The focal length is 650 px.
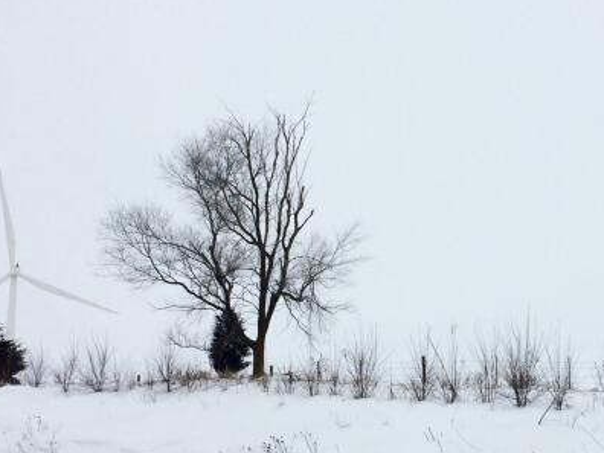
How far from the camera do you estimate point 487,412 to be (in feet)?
33.2

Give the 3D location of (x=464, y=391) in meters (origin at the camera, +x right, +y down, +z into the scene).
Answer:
(3.22, 3.28, 12.45)

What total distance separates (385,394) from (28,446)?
6.52 metres

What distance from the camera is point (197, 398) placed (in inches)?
608

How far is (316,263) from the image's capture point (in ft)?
88.6

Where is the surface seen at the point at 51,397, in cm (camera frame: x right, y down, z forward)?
(-631, 451, 1845)

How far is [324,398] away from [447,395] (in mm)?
2654

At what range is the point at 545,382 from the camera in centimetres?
1122

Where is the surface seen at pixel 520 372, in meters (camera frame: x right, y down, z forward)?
(3.86, 2.61, 10.94)

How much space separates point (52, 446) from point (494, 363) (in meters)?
7.92

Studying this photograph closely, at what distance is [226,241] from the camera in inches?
1105

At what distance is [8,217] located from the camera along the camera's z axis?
126 ft

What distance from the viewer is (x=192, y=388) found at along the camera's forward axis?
57.0 feet

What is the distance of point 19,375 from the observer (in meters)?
28.2

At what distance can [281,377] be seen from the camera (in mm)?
17512

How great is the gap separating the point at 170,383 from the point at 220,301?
917 cm
